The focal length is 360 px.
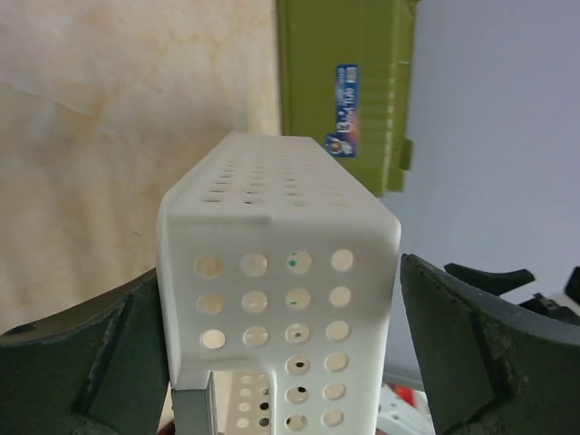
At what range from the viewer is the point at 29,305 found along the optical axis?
0.191m

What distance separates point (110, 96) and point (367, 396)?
225 mm

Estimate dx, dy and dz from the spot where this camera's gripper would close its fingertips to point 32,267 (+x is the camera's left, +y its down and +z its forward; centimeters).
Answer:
(14.4, 0.8, 4.1)

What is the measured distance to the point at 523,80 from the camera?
0.614 m

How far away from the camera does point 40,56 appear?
0.182 metres

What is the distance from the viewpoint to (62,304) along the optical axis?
0.687 feet

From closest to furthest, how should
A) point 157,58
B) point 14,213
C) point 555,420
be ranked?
point 555,420, point 14,213, point 157,58

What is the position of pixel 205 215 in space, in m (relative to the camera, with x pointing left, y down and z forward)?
(0.028, -0.001, 0.111)

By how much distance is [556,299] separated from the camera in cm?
44.2

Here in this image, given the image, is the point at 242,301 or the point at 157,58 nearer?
the point at 242,301

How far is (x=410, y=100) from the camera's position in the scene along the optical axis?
0.690 metres

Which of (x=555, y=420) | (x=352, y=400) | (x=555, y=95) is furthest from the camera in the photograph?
(x=555, y=95)

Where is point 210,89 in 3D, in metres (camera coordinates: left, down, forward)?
(0.077, -0.119, 0.326)

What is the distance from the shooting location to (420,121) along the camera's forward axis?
70.2cm

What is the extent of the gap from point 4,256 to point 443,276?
0.205 metres

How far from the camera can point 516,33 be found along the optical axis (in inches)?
23.33

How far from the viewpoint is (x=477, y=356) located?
0.085 m

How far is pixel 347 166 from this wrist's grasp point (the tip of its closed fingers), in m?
0.367

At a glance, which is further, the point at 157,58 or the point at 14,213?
the point at 157,58

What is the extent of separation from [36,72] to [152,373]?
16.9 cm

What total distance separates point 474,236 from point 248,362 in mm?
743

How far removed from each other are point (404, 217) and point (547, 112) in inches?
12.76

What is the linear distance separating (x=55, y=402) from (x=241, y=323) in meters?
0.062

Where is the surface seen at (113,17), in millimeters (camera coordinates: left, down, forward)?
(114, -126, 220)

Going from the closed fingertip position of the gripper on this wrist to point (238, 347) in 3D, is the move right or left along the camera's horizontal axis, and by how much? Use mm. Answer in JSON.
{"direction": "left", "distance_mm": 21}

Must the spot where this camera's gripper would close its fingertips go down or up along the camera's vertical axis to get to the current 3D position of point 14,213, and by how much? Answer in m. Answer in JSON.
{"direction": "up", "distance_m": 0.022}
